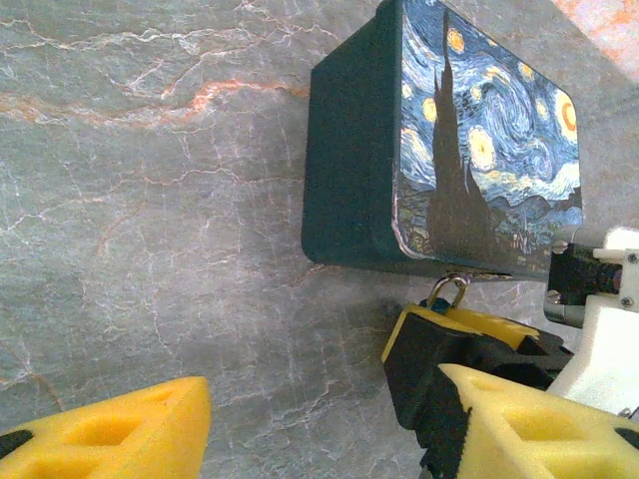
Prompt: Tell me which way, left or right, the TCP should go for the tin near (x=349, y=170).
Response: right

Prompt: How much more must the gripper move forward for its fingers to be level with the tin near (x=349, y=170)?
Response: 11.4 centimetres

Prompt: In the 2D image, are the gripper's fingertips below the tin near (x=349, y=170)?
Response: yes

